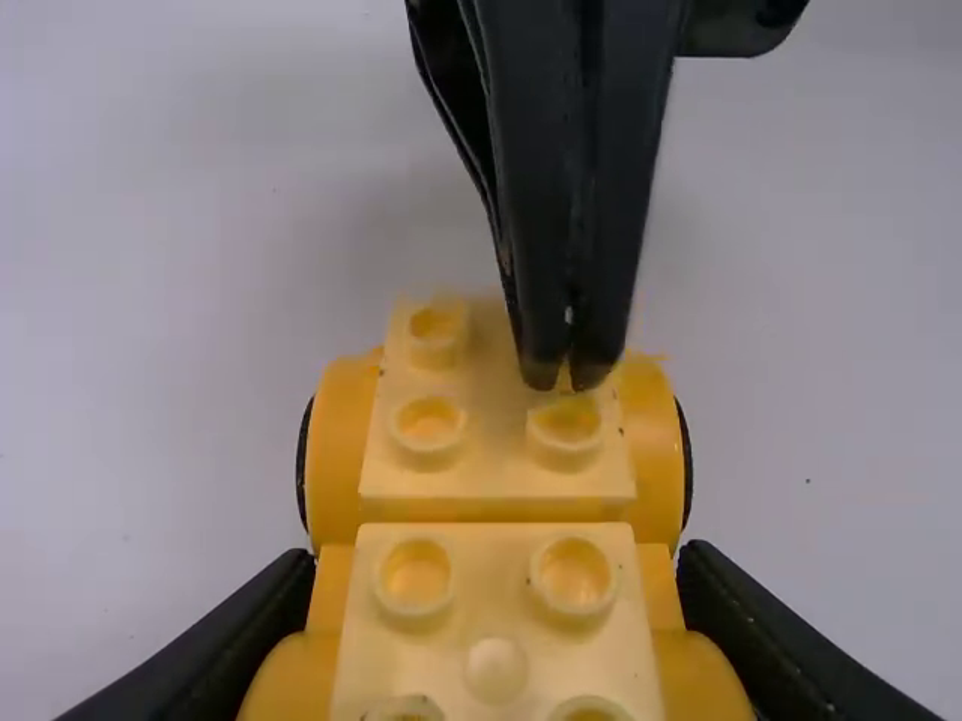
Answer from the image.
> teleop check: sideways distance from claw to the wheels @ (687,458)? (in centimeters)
Lining my fingers up with the wheels @ (687,458) takes a sideways move of 2.9 centimeters to the right.
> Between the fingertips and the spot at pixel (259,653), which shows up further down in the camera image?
In the camera image, the spot at pixel (259,653) appears further down.
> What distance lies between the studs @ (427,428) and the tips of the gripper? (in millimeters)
Right now, the studs @ (427,428) is 34 millimeters from the gripper tips.
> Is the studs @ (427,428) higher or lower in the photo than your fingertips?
The studs @ (427,428) is higher in the photo.
